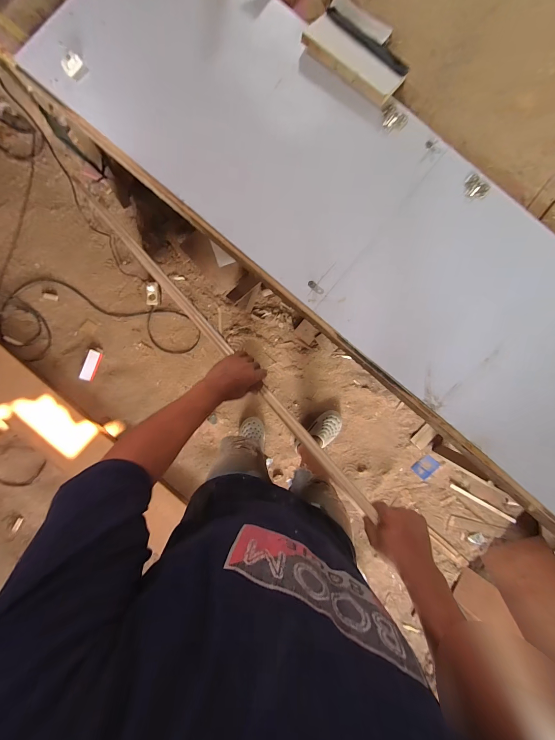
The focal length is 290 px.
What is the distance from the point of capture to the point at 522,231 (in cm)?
63.5

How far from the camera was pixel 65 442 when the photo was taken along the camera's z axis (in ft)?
4.465

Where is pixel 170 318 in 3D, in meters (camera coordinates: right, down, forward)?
(-0.538, -0.262, 1.475)

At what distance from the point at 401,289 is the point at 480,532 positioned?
141.4 cm

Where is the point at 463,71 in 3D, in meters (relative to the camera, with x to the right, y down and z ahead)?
(0.435, -0.699, 0.684)

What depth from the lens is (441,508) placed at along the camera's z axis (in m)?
1.474

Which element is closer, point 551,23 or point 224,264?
point 551,23

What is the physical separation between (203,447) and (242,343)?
56.6 cm

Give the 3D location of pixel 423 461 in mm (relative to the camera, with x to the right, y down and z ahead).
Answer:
(715, 447, 1430)

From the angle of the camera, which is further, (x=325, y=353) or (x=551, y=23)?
(x=325, y=353)

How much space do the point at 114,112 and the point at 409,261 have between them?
75.2 cm

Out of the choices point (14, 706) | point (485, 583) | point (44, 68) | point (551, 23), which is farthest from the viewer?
point (485, 583)

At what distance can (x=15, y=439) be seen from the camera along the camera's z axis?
1417mm

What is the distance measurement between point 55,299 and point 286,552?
5.585ft

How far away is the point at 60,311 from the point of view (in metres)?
1.473

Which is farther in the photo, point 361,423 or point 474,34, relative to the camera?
point 361,423

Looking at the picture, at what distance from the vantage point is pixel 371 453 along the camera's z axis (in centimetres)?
148.7

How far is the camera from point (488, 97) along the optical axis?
0.686 metres

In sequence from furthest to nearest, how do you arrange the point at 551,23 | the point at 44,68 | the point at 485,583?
the point at 485,583, the point at 551,23, the point at 44,68

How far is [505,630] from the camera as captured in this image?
4.234 ft

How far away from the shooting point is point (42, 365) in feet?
4.618

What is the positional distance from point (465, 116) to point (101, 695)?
1.087 metres

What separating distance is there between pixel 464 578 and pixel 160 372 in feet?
6.019
